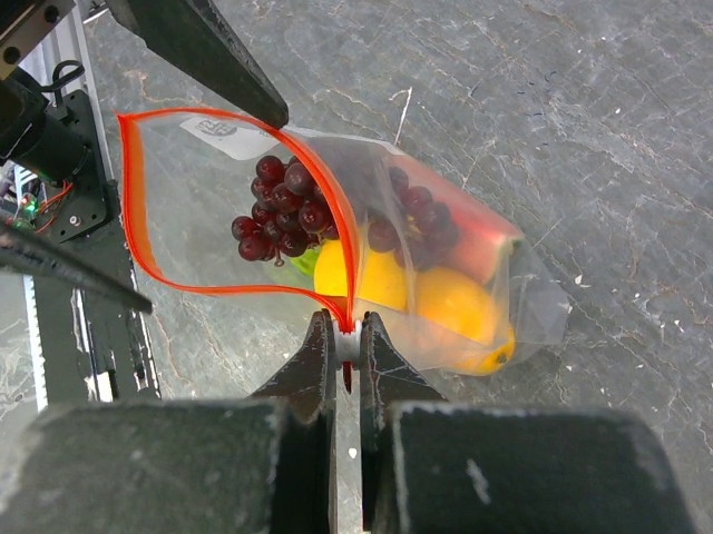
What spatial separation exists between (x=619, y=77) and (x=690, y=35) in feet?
0.226

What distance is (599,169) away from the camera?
1.189 feet

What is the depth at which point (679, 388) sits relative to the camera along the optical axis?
0.304 m

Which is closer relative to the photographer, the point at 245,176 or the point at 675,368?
the point at 675,368

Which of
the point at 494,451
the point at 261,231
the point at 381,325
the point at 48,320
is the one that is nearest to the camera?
the point at 494,451

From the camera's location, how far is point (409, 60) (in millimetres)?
439

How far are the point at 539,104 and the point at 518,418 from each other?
423 millimetres

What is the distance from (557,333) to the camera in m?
0.332

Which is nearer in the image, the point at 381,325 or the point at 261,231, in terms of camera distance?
the point at 381,325

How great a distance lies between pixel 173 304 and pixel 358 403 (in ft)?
1.263

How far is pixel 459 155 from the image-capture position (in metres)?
0.395

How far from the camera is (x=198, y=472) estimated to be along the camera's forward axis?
0.031m

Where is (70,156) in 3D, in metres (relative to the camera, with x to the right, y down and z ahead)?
(-0.310, -0.122, 0.467)

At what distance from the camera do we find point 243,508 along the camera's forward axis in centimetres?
3.0

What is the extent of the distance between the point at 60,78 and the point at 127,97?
0.308 ft

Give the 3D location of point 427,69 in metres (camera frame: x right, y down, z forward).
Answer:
(0.071, -0.198, 0.431)

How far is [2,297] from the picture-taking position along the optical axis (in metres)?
0.465
